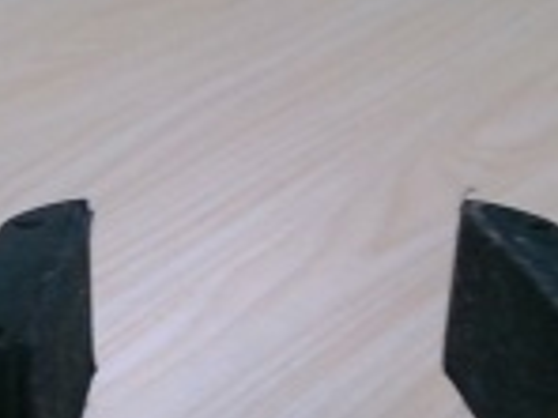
what is distance of the surface at (x=32, y=257) to the camera
9.1cm
what is distance of the surface at (x=107, y=193) to the camera
35.2cm
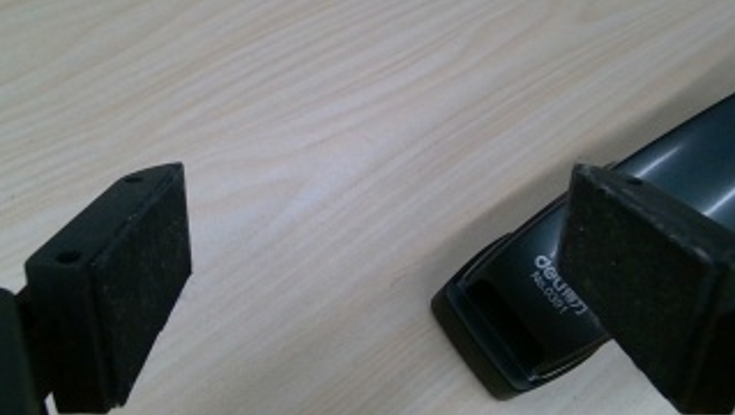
what is distance of the surface at (x=77, y=130) to the camera
21.1cm
what is distance of the surface at (x=31, y=81) to the camera
21.9cm
